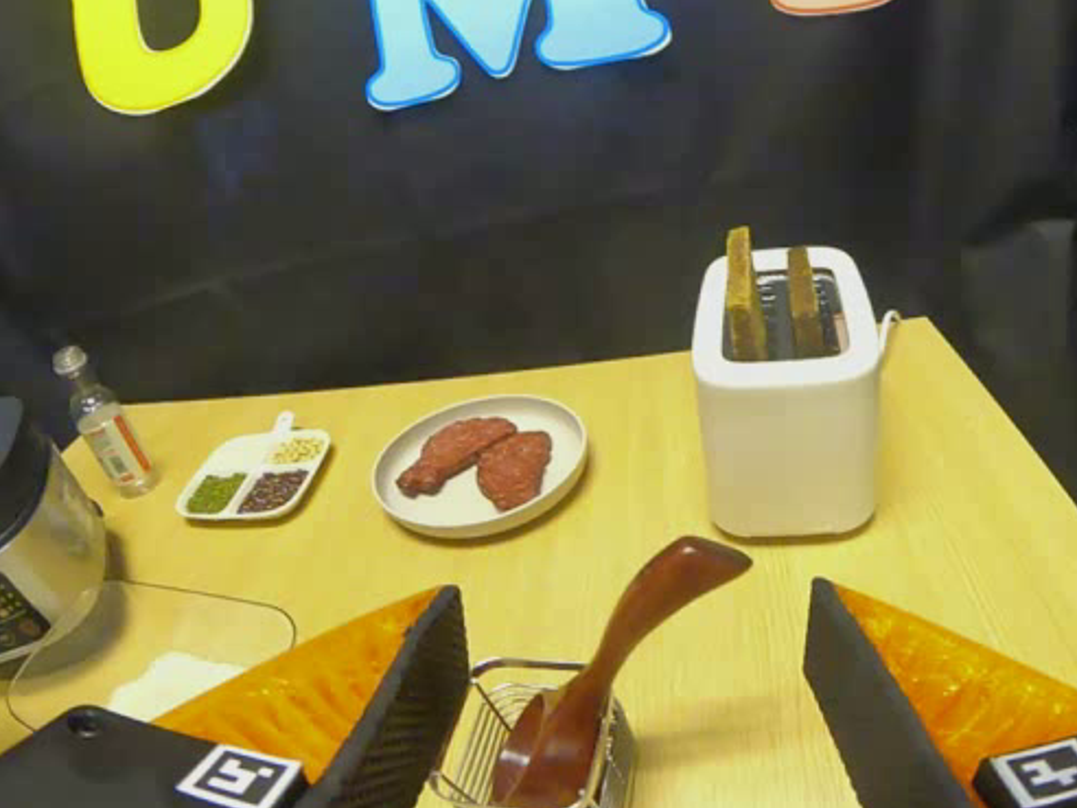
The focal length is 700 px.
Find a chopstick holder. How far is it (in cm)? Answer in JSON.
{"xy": [541, 789], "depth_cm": 22.7}
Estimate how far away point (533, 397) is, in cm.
67.1
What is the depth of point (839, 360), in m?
0.417
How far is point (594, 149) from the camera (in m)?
0.806
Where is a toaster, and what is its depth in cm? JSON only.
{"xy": [786, 425], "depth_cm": 42.9}
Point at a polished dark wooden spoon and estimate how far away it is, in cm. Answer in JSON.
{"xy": [631, 620], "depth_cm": 26.8}
